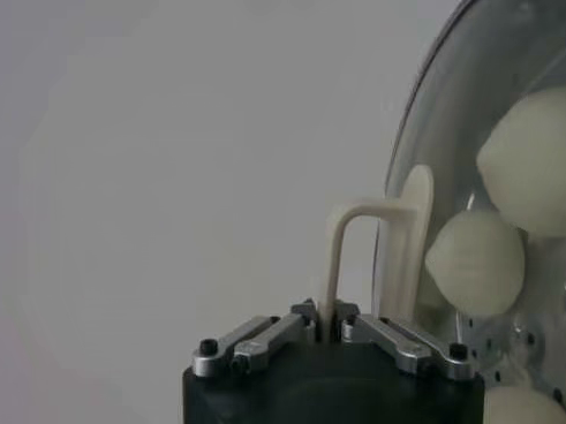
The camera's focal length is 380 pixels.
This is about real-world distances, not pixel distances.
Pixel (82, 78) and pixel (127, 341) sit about 39.2 centimeters from each other.
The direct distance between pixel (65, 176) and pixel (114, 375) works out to 31.3 centimeters.
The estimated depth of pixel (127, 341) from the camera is 60.0 centimeters.
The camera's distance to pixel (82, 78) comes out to 54.6 centimeters.
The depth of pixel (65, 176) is 56.4 centimeters.
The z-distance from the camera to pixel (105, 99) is 55.0 centimeters.
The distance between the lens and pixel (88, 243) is 57.8 centimeters.
